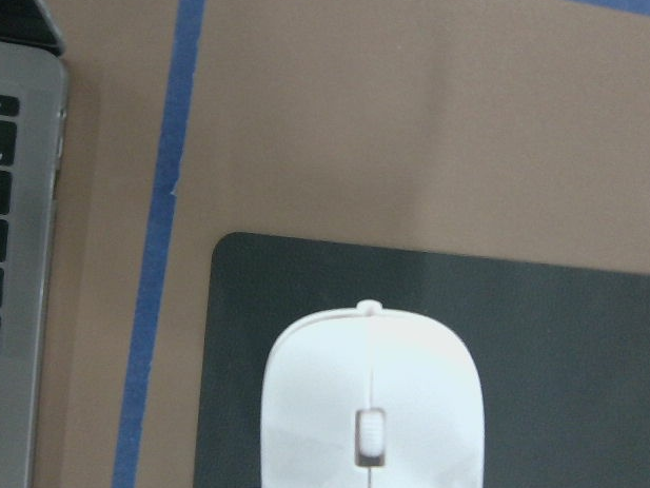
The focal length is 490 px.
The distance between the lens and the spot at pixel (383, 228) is 20.0 centimeters.
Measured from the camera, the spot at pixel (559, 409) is 20.9 centimeters away.
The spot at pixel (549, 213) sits 20.0 centimeters from the camera.
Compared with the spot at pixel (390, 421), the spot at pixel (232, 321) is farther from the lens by 7.9 centimeters.
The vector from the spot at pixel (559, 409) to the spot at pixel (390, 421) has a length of 12.3 centimeters.
